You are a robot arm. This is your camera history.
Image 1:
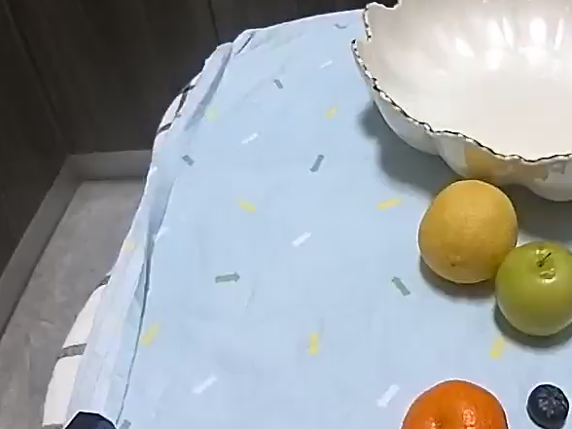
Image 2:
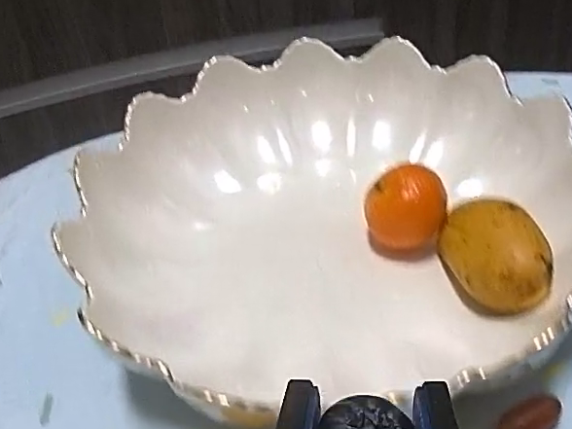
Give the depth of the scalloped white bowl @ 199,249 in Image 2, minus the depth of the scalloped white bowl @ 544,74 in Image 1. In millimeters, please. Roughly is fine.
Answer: -140 mm
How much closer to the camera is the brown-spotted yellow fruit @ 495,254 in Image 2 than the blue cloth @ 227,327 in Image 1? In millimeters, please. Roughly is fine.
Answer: 46 mm
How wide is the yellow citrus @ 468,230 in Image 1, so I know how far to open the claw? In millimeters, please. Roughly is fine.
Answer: 48 mm
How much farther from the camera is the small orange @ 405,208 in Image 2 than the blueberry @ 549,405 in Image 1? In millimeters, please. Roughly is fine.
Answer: 42 mm
